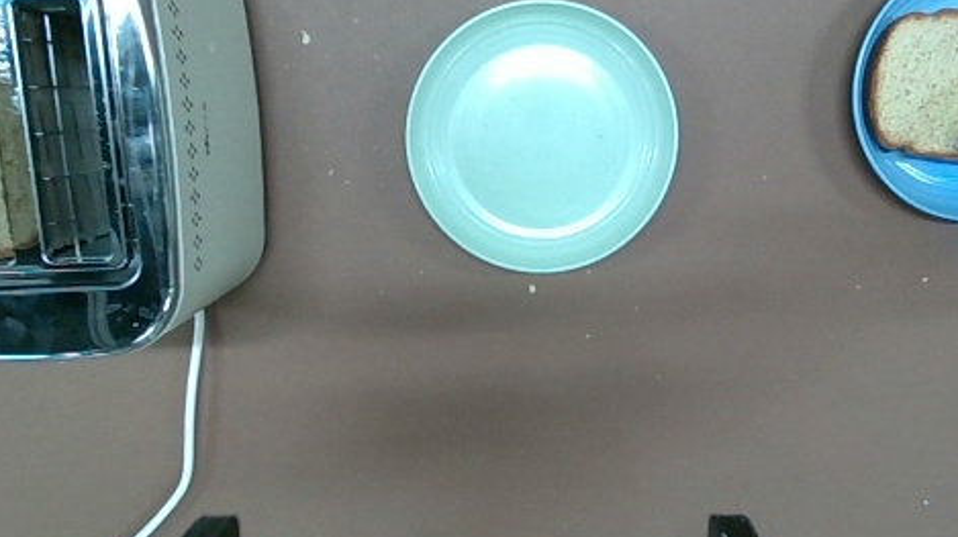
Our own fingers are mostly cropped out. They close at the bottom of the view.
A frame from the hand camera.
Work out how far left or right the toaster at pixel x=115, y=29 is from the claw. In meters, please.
Looks like 0.202 meters left.
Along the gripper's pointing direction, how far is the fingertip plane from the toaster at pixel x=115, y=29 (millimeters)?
The toaster at pixel x=115, y=29 is 252 millimeters ahead.
